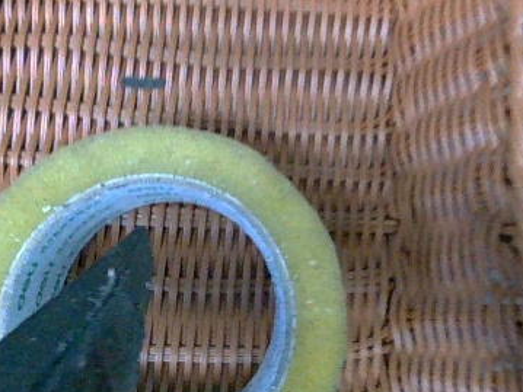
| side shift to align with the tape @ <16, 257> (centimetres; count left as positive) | +8.5 |
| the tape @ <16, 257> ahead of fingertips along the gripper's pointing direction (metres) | 0.040 |
